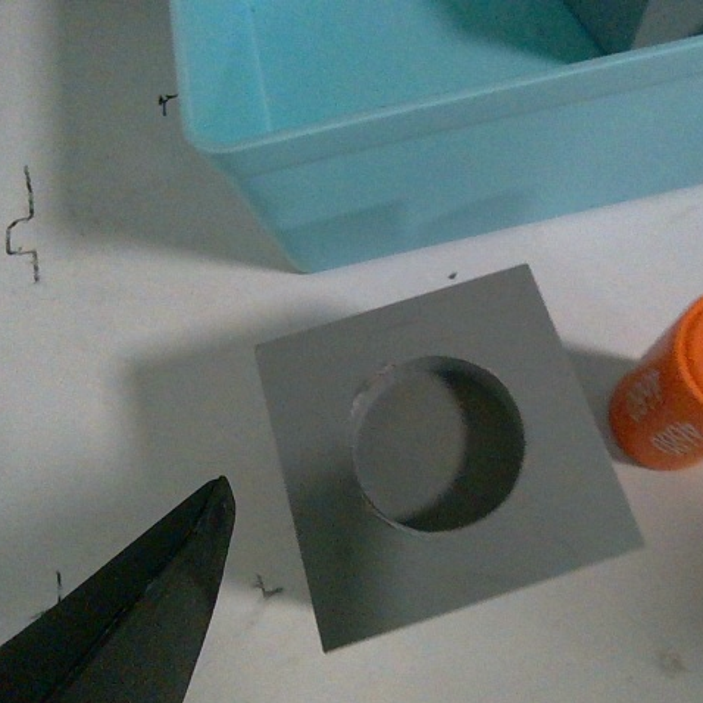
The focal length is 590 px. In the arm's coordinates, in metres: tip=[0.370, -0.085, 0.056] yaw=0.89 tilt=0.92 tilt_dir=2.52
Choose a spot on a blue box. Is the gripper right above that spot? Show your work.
Blue box: pixel (524, 133)
Spot straight below the gripper: (450, 529)
Error right in the image ≈ 0.026 m
Error up in the image ≈ 0.129 m
Image right, in the arm's axes = (cos(yaw), sin(yaw)) = (cos(0.89), sin(0.89)) = (0.629, 0.777)
Image up, in the arm's axes = (-sin(yaw), cos(yaw)) = (-0.777, 0.629)
Move = error right × image right + error up × image up = 0.026 × (0.629, 0.777) + 0.129 × (-0.777, 0.629) = (-0.084, 0.101) m
New position = tip + move = (0.370, -0.085) + (-0.084, 0.101) = (0.286, 0.016) m
Distance to move = √((-0.084)² + 0.101²) = 0.131 m
Lined up (within 0.02 m)? 0.131 ≥ 0.02, so no
